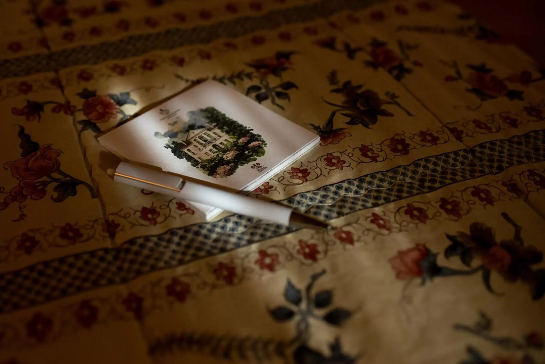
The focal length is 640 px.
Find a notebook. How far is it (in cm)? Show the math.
Position in the image: (212, 139)
Edge pixels: (101, 136), (315, 144)
Apparent size = sqrt((315 - 101)**2 + (144 - 136)**2) = 214 px
Real size ~ 14.1 cm
Distance = focal length * real size / apparent size = 640 * 14.1 / 214 = 42.2 cm
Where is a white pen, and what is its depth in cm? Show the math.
Position in the image: (212, 196)
Edge pixels: (109, 170), (329, 227)
Apparent size = sqrt((329 - 109)**2 + (227 - 170)**2) = 227 px
Real size ~ 13.3 cm
Distance = focal length * real size / apparent size = 640 * 13.3 / 227 = 37.5 cm
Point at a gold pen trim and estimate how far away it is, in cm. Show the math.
Position in the image: (147, 182)
Edge pixels: (114, 173), (180, 190)
Apparent size = sqrt((180 - 114)**2 + (190 - 173)**2) = 68 px
Real size ~ 4.1 cm
Distance = focal length * real size / apparent size = 640 * 4.1 / 68 = 38.6 cm
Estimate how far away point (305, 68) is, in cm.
48.8
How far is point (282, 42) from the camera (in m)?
0.517
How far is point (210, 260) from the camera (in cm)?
35.8
